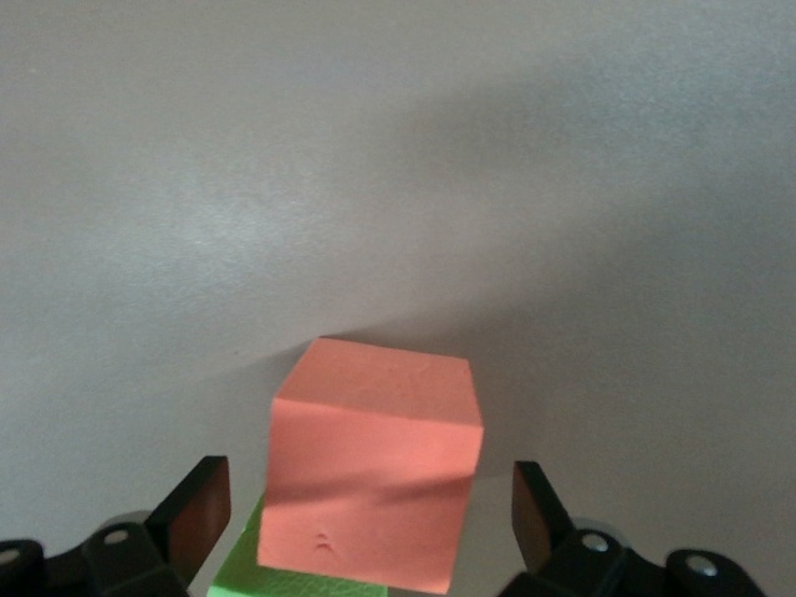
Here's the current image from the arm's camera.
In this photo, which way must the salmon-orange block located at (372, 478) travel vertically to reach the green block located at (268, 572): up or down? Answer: Down
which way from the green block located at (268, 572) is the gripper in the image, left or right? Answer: Right
